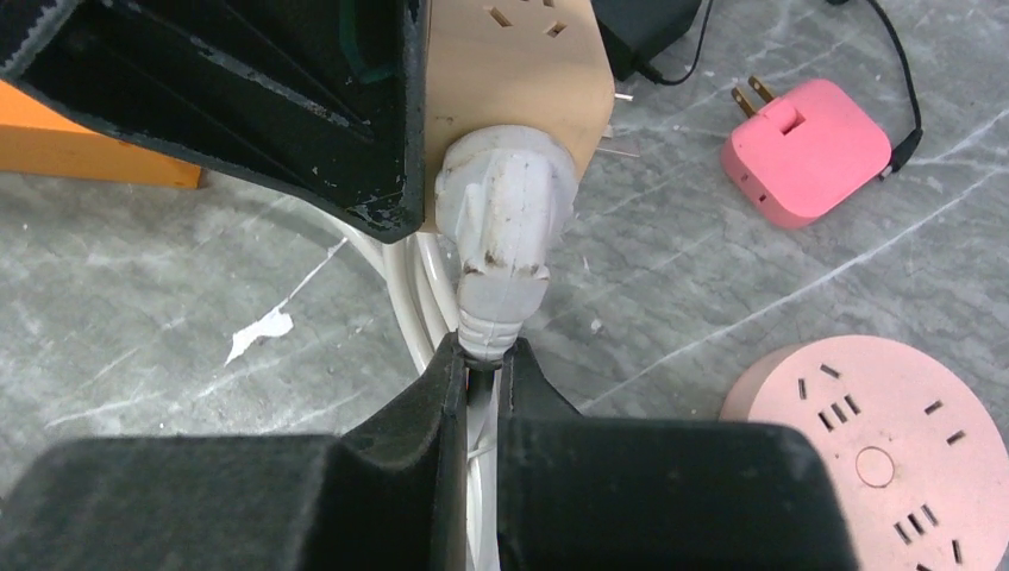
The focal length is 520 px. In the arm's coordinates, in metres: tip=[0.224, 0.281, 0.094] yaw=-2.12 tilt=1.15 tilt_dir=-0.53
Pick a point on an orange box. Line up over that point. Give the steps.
Orange box: at (50, 148)
Going straight down, the gripper lands at: (493, 347)
Error right in the picture ≈ -0.202 m
Error up in the picture ≈ 0.096 m
Picture right, in the arm's axes = (cos(yaw), sin(yaw)) = (cos(-2.12), sin(-2.12)) = (-0.522, -0.853)
Picture up, in the arm's axes = (-sin(yaw), cos(yaw)) = (0.853, -0.522)
Move = error right × picture right + error up × picture up = -0.202 × (-0.522, -0.853) + 0.096 × (0.853, -0.522) = (0.187, 0.122) m
New position = tip + move = (0.224, 0.281) + (0.187, 0.122) = (0.411, 0.403) m
Distance to move = √(0.187² + 0.122²) = 0.223 m
Lined up before the move (within 0.02 m)? 0.223 ≥ 0.02, so no
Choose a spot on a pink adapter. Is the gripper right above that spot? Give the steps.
Pink adapter: at (895, 422)
Going straight down, the gripper lands at: (493, 347)
Error right in the picture ≈ 0.149 m
Error up in the picture ≈ -0.020 m
Picture right, in the arm's axes = (cos(yaw), sin(yaw)) = (cos(-2.12), sin(-2.12)) = (-0.522, -0.853)
Picture up, in the arm's axes = (-sin(yaw), cos(yaw)) = (0.853, -0.522)
Move = error right × picture right + error up × picture up = 0.149 × (-0.522, -0.853) + (-0.020) × (0.853, -0.522) = (-0.095, -0.117) m
New position = tip + move = (0.224, 0.281) + (-0.095, -0.117) = (0.129, 0.164) m
Distance to move = √((-0.095)² + (-0.117)²) = 0.151 m
Lined up (within 0.02 m)? 0.151 ≥ 0.02, so no
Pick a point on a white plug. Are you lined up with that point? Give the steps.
White plug: at (506, 187)
Going straight down, the gripper lands at: (493, 347)
Error right in the picture ≈ 0.005 m
Error up in the picture ≈ 0.026 m
Picture right, in the arm's axes = (cos(yaw), sin(yaw)) = (cos(-2.12), sin(-2.12)) = (-0.522, -0.853)
Picture up, in the arm's axes = (-sin(yaw), cos(yaw)) = (0.853, -0.522)
Move = error right × picture right + error up × picture up = 0.005 × (-0.522, -0.853) + 0.026 × (0.853, -0.522) = (0.020, -0.018) m
New position = tip + move = (0.224, 0.281) + (0.020, -0.018) = (0.244, 0.263) m
Distance to move = √(0.020² + (-0.018)²) = 0.027 m
Lined up (within 0.02 m)? 0.027 ≥ 0.02, so no
